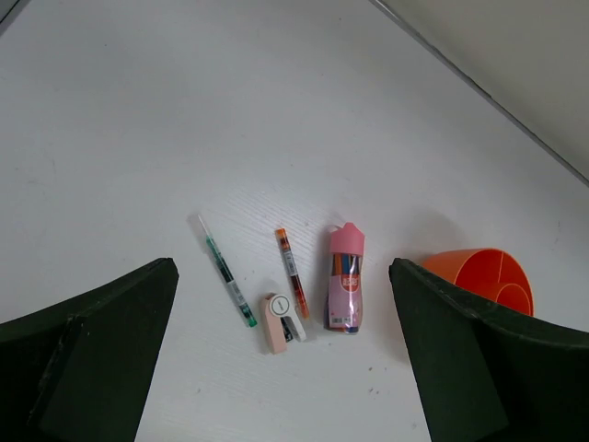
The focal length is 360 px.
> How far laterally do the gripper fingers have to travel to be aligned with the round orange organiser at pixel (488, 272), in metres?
0.254 m to the right
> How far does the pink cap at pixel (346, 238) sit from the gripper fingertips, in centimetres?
28.9 cm
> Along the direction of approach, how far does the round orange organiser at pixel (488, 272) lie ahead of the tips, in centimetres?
16.4 cm
